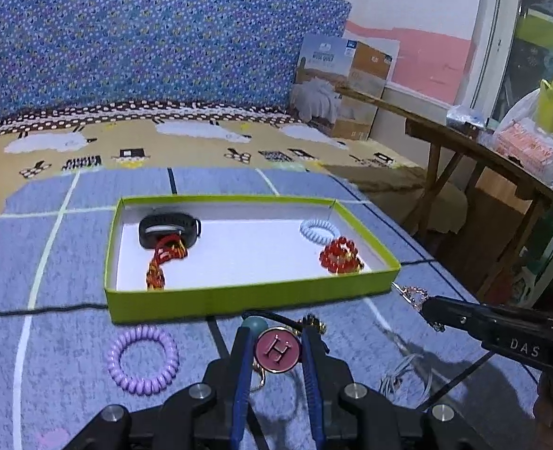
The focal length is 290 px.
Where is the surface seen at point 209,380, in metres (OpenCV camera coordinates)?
(-0.021, 0.047, 0.078)

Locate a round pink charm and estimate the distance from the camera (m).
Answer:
(278, 350), 0.112 m

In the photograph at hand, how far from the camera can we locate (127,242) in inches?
10.81

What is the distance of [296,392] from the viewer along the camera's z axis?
175mm

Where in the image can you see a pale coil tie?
(318, 230)

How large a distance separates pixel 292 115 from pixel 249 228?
1.39m

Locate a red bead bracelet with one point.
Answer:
(342, 256)

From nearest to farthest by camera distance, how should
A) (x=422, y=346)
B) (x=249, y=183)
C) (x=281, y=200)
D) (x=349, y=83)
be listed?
1. (x=422, y=346)
2. (x=281, y=200)
3. (x=249, y=183)
4. (x=349, y=83)

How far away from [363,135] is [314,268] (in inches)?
53.65

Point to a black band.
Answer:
[169,230]

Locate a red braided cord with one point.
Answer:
(155, 275)

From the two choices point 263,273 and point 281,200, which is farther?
point 281,200

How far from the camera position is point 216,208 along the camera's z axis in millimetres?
342

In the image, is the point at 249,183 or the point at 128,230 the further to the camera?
the point at 249,183

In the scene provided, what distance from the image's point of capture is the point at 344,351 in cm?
21.6

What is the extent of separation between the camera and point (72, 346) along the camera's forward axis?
0.16 metres

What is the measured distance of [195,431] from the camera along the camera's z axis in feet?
0.18

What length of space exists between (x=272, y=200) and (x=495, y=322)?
286 millimetres

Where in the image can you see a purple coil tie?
[143,360]

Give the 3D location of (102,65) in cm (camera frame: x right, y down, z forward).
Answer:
(-78.5, -76.2, 101.6)

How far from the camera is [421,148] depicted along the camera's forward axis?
1.30 metres

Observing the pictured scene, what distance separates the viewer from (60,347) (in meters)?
0.15

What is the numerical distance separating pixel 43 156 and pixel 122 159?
0.848ft
